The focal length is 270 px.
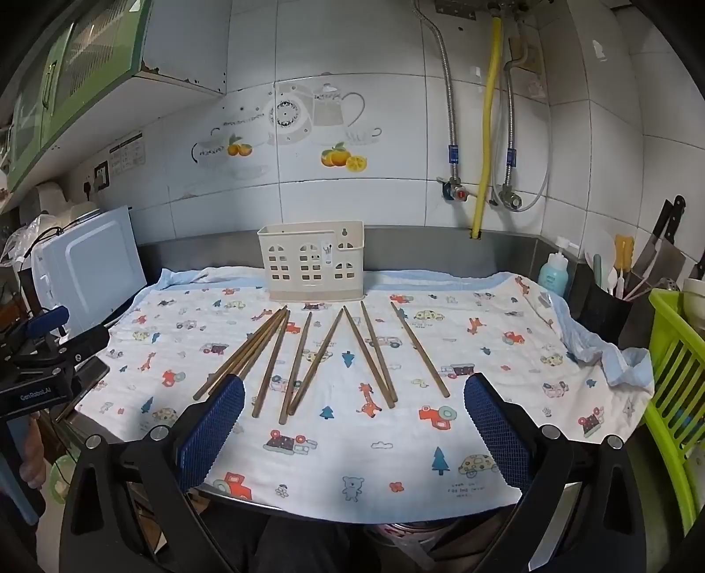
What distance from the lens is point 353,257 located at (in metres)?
0.488

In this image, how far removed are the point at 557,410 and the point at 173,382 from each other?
541 millimetres

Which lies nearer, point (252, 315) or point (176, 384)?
point (176, 384)

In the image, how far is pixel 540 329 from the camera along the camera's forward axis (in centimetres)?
41.5

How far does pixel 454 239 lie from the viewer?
584 millimetres

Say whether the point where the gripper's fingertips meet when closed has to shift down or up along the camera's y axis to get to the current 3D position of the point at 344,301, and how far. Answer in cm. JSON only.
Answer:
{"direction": "up", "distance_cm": 3.3}

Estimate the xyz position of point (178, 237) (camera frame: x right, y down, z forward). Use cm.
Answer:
(-48.5, -17.4, 63.4)

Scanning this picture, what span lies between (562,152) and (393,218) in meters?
0.465

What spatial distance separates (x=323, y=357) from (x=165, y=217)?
0.616 m

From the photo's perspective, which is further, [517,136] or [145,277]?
[145,277]

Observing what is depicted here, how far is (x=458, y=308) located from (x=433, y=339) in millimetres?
112

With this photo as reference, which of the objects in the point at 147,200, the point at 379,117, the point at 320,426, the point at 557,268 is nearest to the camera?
the point at 320,426

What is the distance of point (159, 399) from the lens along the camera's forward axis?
0.296 metres

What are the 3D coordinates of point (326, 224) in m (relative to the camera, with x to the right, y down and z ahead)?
(-0.049, -0.148, 0.515)

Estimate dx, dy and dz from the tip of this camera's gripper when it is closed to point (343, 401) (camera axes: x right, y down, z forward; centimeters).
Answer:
(-1.1, 8.7, 18.5)

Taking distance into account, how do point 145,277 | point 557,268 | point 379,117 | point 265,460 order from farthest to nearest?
point 145,277
point 379,117
point 557,268
point 265,460

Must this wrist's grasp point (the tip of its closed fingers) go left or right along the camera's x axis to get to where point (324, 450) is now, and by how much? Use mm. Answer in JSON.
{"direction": "left", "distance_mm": 30}

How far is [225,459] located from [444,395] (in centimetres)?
26.9

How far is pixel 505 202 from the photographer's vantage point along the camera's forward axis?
50.6cm

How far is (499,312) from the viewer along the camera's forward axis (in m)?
0.468

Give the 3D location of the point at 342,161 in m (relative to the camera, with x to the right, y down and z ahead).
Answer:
(-0.021, -0.300, 0.537)

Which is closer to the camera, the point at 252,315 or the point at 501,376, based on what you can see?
the point at 501,376

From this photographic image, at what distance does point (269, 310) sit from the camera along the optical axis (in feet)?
1.659

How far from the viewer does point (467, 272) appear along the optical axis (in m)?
0.618

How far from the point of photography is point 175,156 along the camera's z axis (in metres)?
0.521

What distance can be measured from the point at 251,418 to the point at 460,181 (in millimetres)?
571

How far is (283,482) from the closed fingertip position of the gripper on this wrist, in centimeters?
18.0
